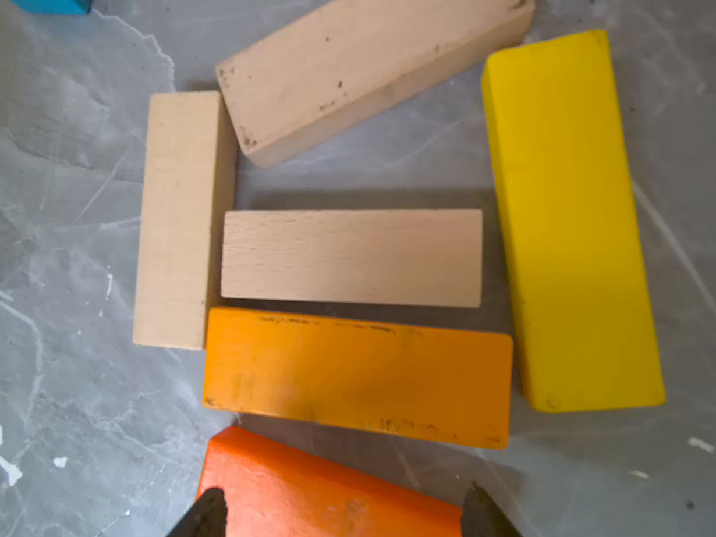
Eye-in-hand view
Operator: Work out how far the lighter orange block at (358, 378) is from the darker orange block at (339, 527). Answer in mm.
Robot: 38 mm.
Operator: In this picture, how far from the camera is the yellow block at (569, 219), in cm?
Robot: 10 cm.
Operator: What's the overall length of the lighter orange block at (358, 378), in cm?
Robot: 9 cm.
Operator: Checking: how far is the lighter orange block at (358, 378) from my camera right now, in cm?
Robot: 11 cm.
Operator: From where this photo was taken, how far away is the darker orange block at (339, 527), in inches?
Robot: 4 in.
